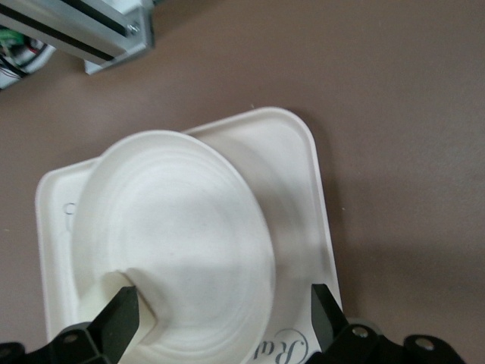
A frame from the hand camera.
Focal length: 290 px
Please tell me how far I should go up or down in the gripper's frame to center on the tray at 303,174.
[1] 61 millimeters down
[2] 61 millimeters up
[2] 61 millimeters up
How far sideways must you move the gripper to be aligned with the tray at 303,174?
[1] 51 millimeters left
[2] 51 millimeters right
[2] 51 millimeters right
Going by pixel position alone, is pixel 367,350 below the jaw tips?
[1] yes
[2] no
[1] yes
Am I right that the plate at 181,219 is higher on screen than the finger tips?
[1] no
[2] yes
[2] yes
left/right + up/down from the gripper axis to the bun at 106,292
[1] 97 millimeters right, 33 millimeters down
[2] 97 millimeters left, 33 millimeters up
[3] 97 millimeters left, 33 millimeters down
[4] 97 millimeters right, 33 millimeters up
[3] 97 millimeters left, 33 millimeters down
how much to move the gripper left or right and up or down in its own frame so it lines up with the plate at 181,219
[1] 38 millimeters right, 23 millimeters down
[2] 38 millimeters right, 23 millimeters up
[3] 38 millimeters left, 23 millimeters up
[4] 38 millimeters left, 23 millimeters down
[3] 38 millimeters left, 23 millimeters up
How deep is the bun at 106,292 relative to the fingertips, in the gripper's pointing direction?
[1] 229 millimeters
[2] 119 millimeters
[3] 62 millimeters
[3] 62 millimeters
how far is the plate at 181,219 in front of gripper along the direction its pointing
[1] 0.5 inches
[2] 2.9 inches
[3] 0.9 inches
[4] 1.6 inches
[2] 2.9 inches
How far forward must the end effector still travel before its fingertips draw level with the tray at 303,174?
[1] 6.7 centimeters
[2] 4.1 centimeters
[2] 4.1 centimeters
